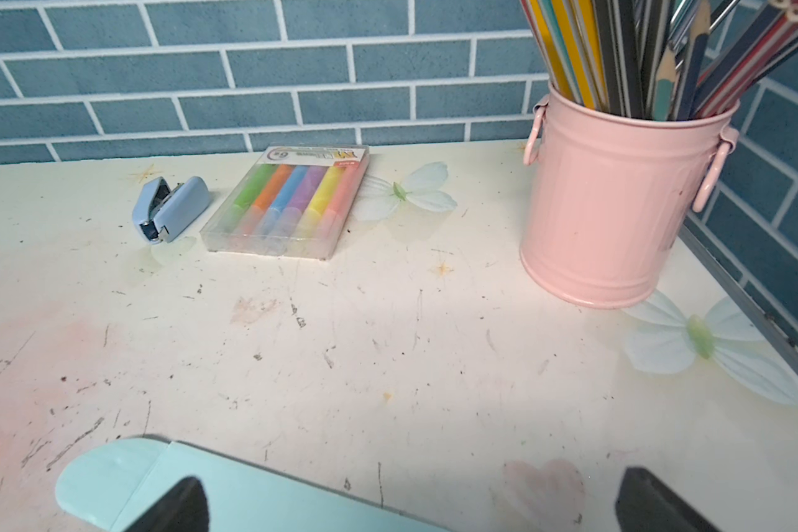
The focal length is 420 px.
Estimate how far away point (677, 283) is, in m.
0.29
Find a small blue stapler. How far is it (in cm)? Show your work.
Location: (166, 209)
Endpoints: (140, 230), (196, 176)
Size in the image = √((196 - 140)² + (230 - 176)²) = 78 px
Physical size ≈ 6.0 cm
Distance = focal length · physical size / size in the image = 420 · 6.0 / 78 = 32.3 cm
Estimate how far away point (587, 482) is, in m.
0.19
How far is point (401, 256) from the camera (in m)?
0.32
